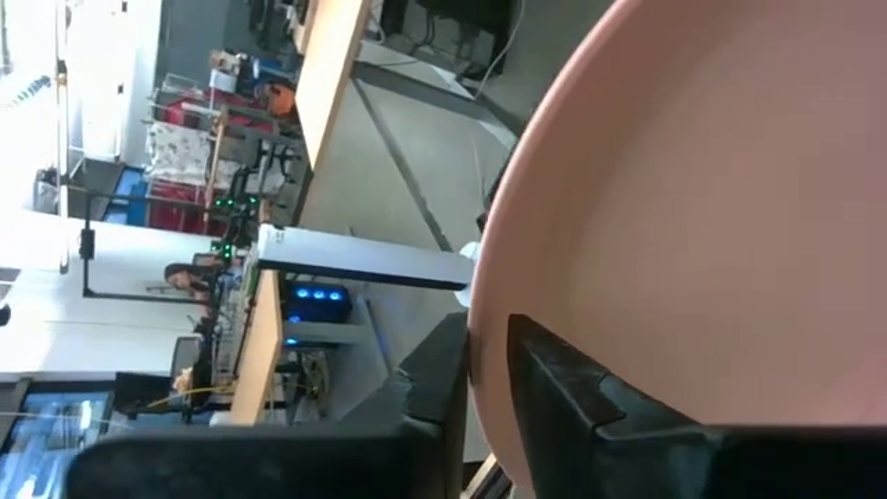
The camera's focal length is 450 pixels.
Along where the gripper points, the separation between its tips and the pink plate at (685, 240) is 23 mm.
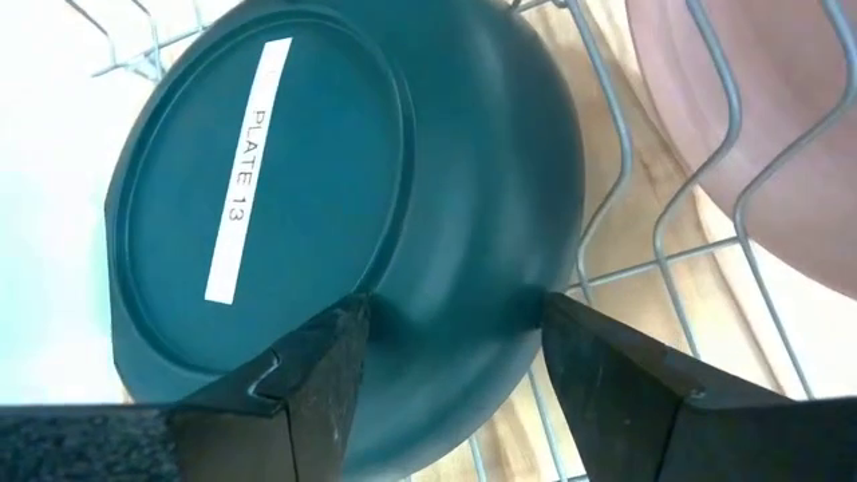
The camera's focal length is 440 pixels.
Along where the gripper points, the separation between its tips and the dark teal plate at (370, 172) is 17 mm.
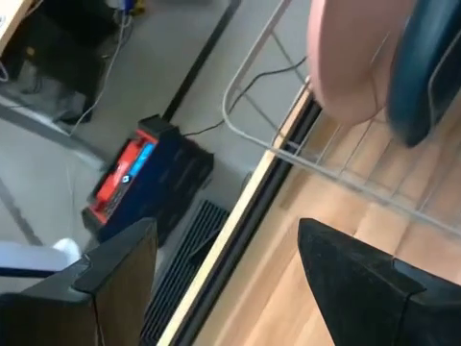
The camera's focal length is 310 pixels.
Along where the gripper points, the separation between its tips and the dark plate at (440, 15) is 128 mm.
